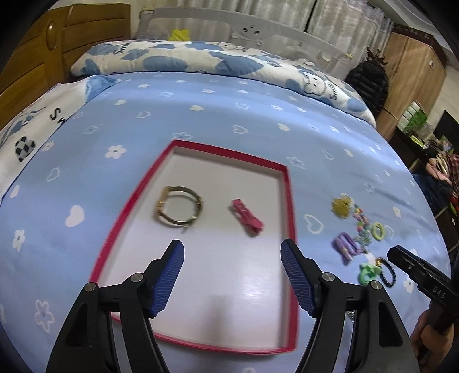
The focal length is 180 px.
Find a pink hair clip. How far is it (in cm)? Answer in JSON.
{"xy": [252, 224], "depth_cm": 22.6}
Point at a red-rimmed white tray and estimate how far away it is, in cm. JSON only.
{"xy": [233, 301], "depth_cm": 16.9}
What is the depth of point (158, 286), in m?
0.070
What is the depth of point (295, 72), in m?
0.767
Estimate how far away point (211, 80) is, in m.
0.618
